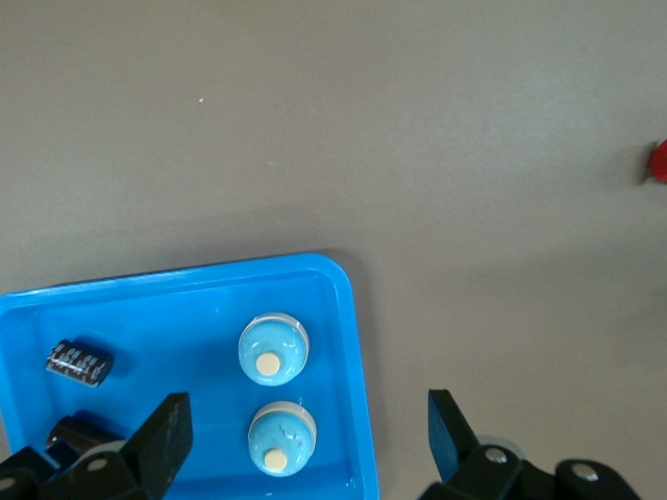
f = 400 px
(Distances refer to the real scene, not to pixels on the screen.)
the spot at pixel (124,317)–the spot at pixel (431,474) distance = 33.4 cm
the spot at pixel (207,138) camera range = 35.3 cm
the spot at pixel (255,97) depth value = 34.8 cm
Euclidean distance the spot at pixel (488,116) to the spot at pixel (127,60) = 31.5 cm
